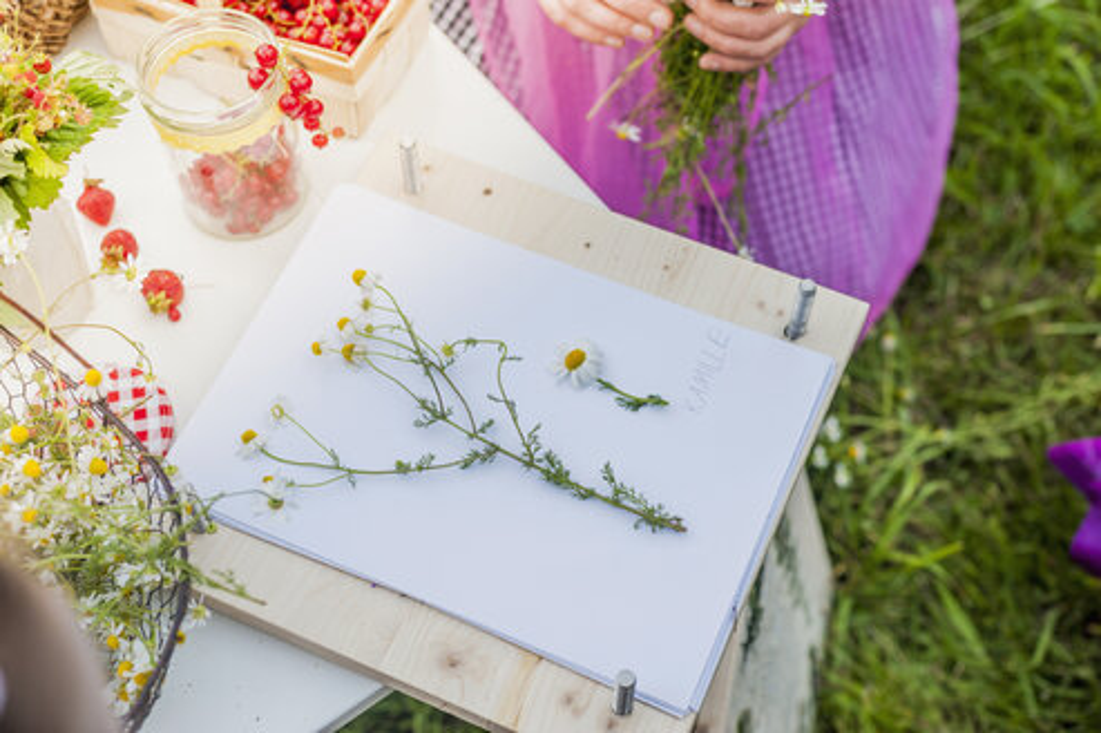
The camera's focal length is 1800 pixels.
**Question:** Would you say the white paper sheet at [499, 503] is wider than 50 centimeters?
**Answer:** No.

**Question:** How far is it from the red currant bunch at [293, 90] over to the green leafy stem at [463, 416]?
**Answer:** That's roughly 19.8 centimeters.

**Question:** What is the true length of the white paper sheet at [499, 503], not its size in pixels?
**Answer:** 29.9 centimeters, roughly.

**Question:** Which is larger when measured along its greatest length, the glass jar at [222, 124] or the green leafy stem at [463, 416]?
**Answer:** The green leafy stem, I'd say.

